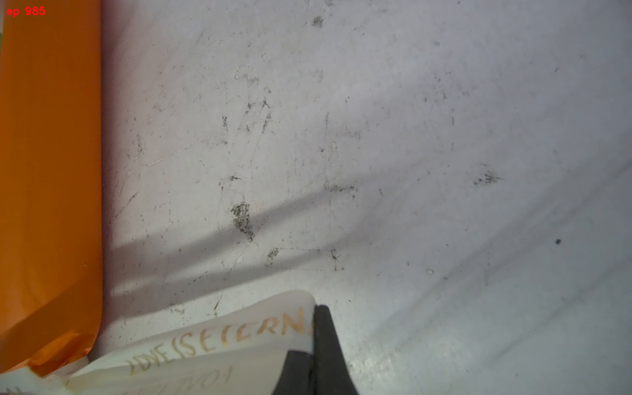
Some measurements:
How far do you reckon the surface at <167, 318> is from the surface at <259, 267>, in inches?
3.4
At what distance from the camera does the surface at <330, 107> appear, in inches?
5.9
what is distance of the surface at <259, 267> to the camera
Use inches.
6.1
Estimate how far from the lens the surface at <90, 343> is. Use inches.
7.0
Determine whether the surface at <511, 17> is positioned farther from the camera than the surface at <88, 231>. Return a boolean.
false
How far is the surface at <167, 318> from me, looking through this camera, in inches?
6.7
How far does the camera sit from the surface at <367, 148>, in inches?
5.6
